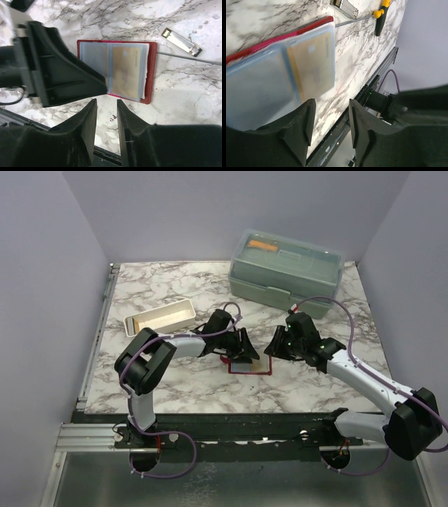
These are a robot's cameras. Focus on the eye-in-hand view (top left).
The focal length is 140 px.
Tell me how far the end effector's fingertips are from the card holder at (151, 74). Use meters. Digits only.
0.105
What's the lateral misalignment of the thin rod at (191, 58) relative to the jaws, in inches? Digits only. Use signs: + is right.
4.7
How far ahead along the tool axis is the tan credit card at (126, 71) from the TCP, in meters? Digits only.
0.086
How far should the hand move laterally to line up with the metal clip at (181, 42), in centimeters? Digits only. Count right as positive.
10.3
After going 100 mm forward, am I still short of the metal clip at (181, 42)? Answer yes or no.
no
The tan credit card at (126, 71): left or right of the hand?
right
